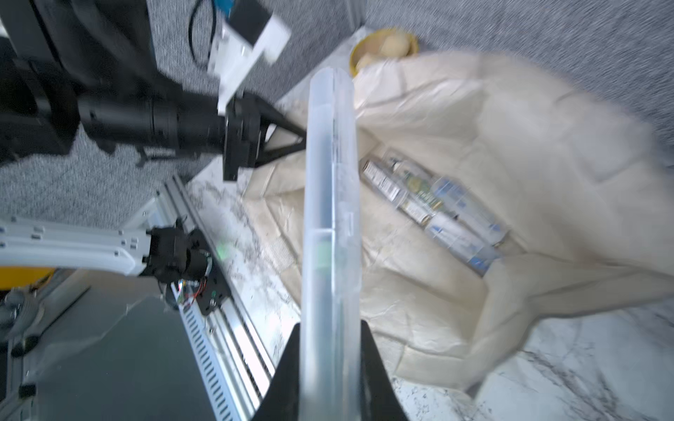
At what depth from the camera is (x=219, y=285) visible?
1.649 ft

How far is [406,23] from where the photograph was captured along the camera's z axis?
63.6 cm

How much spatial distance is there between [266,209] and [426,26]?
61.2 centimetres

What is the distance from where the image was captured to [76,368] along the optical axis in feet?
1.731

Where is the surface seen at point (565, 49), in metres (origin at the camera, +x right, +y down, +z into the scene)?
(0.413, -0.254, 0.412)

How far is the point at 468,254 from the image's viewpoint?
344mm

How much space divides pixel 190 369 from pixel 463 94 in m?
0.608

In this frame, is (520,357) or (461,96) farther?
(520,357)

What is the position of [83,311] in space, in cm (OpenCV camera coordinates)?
(-61.2, 24.7, 58.7)

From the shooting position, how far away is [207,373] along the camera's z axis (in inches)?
17.67

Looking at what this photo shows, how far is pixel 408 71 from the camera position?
0.226m

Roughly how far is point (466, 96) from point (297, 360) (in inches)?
9.10

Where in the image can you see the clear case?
(330,218)

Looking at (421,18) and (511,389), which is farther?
(421,18)

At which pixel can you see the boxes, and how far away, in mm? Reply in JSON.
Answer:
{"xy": [437, 207], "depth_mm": 362}

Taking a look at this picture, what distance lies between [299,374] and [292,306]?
0.410 m

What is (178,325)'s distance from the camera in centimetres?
50.5

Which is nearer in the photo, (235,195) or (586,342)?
(586,342)

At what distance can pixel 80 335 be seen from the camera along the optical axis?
1.837 ft
